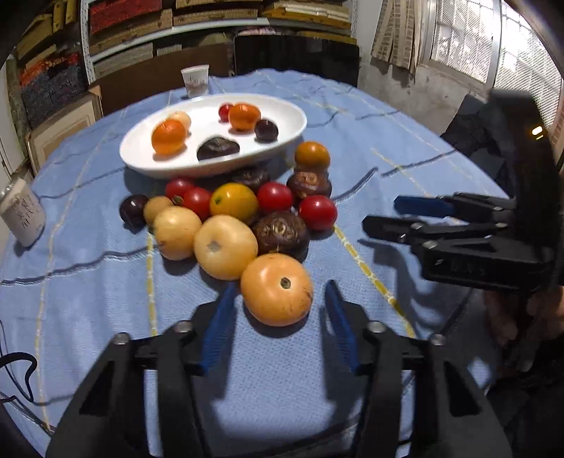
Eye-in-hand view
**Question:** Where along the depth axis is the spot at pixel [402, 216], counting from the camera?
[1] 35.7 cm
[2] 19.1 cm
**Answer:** 2

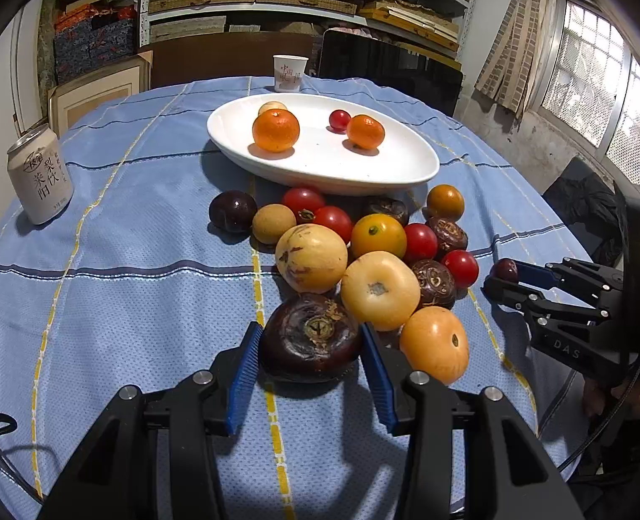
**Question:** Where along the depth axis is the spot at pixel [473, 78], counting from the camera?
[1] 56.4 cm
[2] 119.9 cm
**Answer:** 2

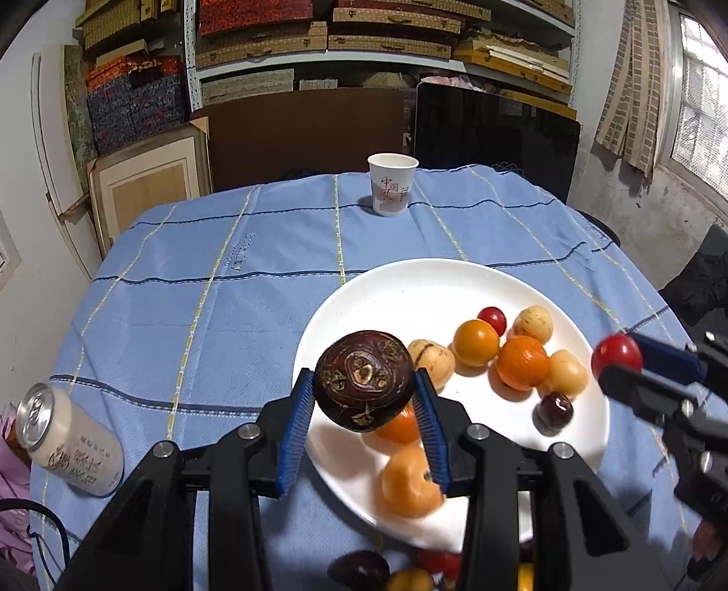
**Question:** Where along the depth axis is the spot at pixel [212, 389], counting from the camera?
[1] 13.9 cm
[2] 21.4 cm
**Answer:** 2

